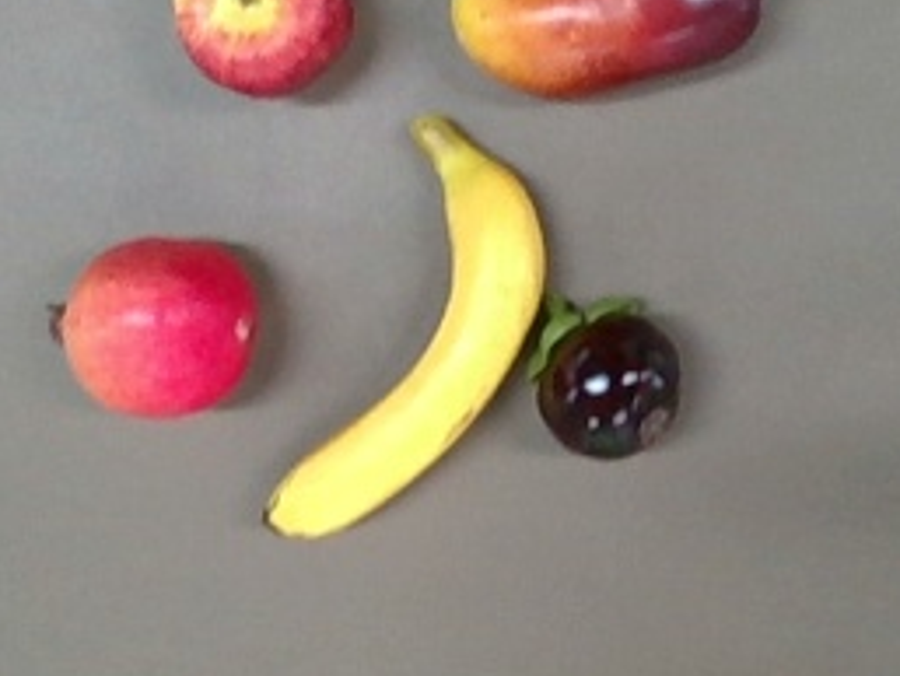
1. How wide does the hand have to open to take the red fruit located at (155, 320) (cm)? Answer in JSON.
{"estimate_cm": 8.3}
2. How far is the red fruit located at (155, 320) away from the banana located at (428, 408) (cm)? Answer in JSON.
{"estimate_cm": 11.6}
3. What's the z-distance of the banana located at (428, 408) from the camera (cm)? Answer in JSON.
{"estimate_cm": 56.2}
